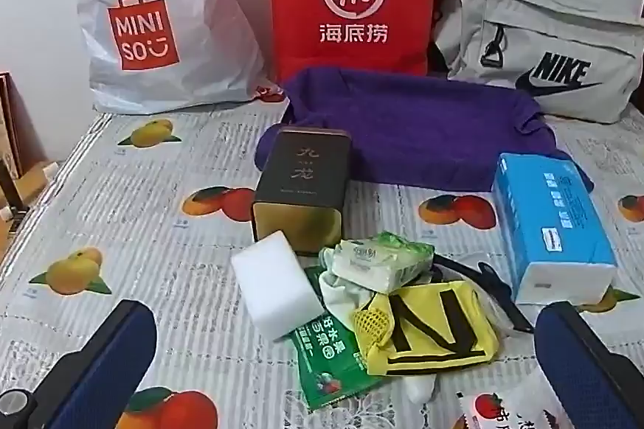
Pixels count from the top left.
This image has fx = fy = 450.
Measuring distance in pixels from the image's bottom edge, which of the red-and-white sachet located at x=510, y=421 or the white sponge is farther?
The white sponge

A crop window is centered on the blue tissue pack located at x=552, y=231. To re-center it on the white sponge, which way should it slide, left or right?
Left

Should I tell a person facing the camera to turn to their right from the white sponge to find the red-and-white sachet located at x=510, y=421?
No

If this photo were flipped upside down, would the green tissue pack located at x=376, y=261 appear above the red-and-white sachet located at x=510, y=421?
No

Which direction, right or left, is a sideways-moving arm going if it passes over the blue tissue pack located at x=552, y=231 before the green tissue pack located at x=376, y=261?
Left

